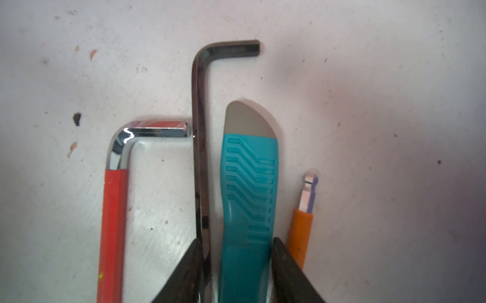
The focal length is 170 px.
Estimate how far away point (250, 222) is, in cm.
9.5
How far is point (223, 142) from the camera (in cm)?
10.0
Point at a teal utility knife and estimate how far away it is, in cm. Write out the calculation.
Location: (250, 144)
Edges: (222, 202), (275, 202)
Span in the image = 275 − 222 = 53 px
Real span ≈ 3.0 cm
Distance from the camera = focal length × real span ÷ span in the image = 170 × 3.0 ÷ 53 = 9.6 cm
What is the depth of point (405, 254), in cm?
10.3
